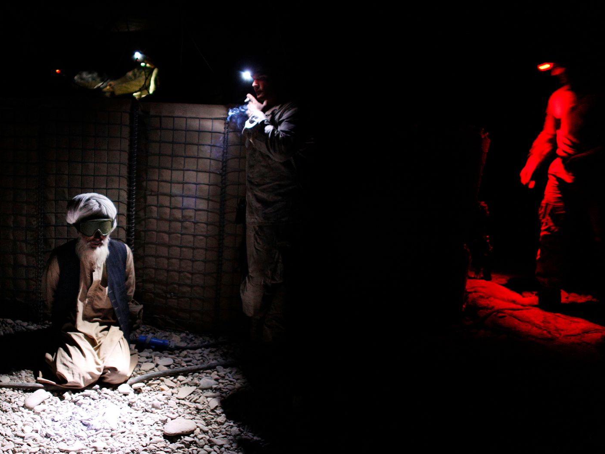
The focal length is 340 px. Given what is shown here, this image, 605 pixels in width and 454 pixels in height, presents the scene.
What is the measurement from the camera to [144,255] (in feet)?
12.7

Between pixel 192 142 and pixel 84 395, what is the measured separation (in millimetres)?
2515

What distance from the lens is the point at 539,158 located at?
470 cm

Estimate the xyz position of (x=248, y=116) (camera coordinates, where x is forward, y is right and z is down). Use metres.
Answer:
(3.43, -0.55, -1.10)

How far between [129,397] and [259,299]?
135 cm

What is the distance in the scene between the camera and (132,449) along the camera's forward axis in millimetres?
2285

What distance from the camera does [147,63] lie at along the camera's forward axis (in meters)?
4.33

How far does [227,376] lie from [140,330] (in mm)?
1356

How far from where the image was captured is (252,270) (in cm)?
336

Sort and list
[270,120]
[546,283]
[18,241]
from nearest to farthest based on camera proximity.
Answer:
[270,120] → [18,241] → [546,283]

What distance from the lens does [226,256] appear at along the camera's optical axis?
3808 mm

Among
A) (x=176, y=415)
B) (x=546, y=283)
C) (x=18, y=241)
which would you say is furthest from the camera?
(x=546, y=283)

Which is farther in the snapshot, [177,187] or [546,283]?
[546,283]

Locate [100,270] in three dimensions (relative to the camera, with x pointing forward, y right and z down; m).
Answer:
(3.00, -1.79, 0.38)

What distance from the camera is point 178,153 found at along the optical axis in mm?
3690

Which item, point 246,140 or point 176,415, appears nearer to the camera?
point 176,415

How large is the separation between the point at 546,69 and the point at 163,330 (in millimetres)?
5694

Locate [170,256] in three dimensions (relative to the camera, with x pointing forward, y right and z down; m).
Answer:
(3.83, -1.49, 0.33)

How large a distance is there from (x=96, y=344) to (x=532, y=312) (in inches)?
200

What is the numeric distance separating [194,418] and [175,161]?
2.50 meters

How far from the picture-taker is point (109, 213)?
9.70 feet

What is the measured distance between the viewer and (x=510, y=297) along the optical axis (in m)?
5.15

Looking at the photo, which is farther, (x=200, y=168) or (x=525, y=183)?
(x=525, y=183)
